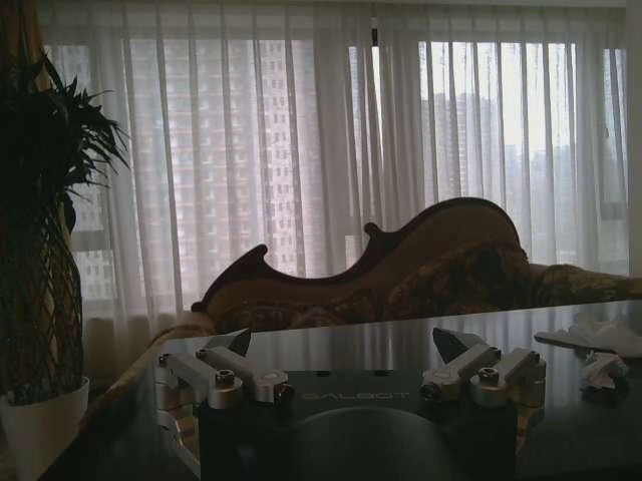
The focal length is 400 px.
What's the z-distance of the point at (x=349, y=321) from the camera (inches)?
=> about 67.7 in
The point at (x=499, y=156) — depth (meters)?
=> about 2.722 m
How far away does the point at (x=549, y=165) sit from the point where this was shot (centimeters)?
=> about 276.0 cm
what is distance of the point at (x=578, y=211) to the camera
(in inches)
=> about 110.6 in
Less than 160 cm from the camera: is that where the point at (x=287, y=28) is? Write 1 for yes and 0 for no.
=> 0
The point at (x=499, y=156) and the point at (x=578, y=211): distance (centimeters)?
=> about 72.3 cm
